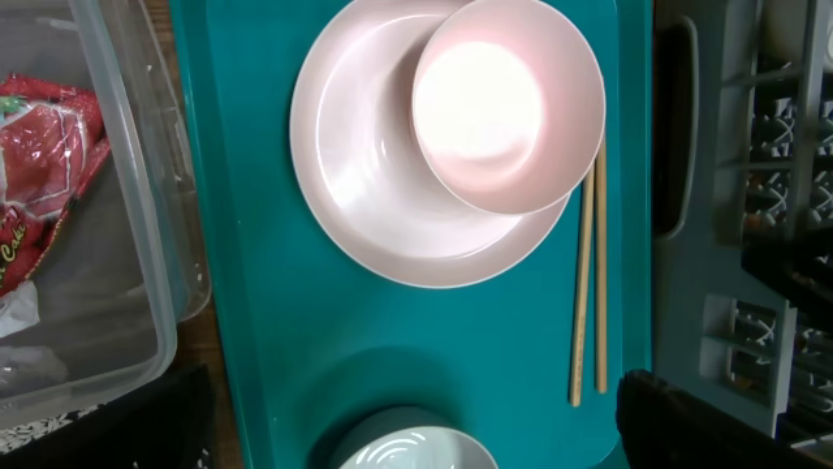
Question: How far must you still advance to be level with the plate near column 430, row 241?
Answer: 17.7cm.

Question: For the next grasp on the red wrapper near column 54, row 145, shift left or shift right?
Answer: Left.

Question: how far is the plate near column 430, row 241 off the gripper centerline, left or right?
Answer: 0.9cm to the right.

